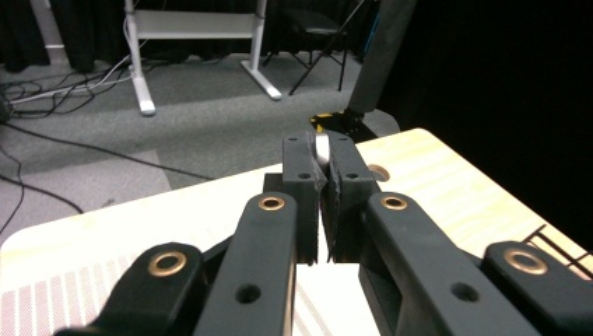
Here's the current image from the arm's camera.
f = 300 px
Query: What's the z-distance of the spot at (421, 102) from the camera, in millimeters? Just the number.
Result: 1428
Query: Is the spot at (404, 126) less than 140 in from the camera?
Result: Yep.
